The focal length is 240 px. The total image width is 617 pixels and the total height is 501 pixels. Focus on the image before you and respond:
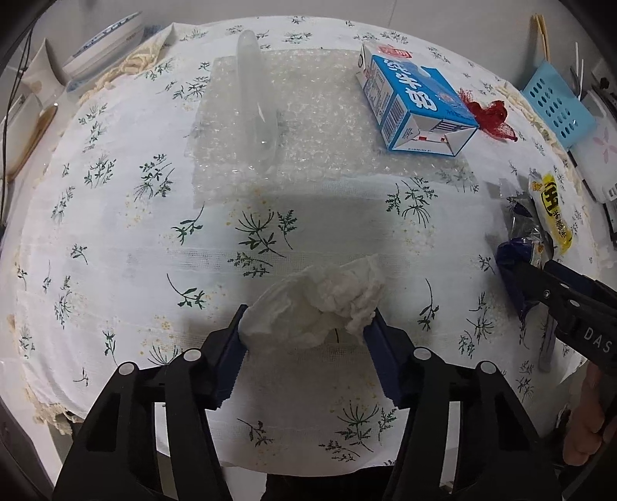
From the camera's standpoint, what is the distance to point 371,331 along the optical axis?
0.10 meters

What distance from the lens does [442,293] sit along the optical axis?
0.436ft

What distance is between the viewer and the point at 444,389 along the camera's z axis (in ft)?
0.18

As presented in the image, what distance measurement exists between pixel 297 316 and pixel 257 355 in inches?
1.48

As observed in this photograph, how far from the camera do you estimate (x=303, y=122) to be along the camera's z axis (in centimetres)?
16.3

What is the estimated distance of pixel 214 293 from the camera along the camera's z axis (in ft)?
0.42

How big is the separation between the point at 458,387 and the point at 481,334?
0.318 feet

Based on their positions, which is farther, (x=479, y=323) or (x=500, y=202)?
(x=500, y=202)

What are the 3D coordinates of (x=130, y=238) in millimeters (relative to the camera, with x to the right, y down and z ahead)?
(-121, -10, 131)

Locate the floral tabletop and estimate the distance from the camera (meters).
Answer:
[116, 251], 0.128 meters

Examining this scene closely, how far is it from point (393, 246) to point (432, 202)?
5.0cm

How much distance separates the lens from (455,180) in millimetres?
158

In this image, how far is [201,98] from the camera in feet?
0.55

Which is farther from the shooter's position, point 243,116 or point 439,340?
point 243,116

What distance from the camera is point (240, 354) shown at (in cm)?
9.3

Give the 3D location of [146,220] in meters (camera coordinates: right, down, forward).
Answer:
(-0.109, -0.023, 0.135)

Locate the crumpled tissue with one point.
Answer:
(320, 305)

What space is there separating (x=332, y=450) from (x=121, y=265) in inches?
7.04

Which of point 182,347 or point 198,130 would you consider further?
point 198,130
